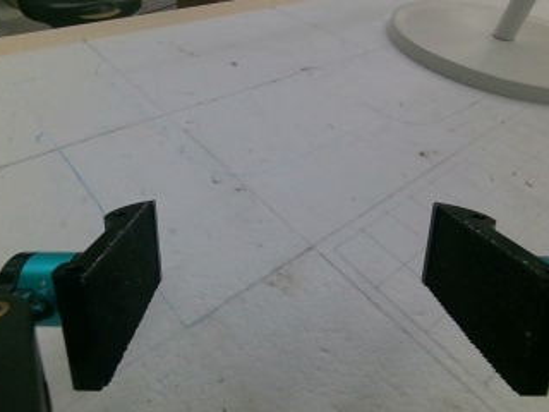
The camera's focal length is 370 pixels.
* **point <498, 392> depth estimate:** 13.0 centimeters
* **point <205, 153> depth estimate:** 20.4 centimeters
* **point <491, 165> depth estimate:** 22.7 centimeters
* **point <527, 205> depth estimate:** 20.4 centimeters
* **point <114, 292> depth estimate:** 7.5 centimeters
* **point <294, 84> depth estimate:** 27.2 centimeters
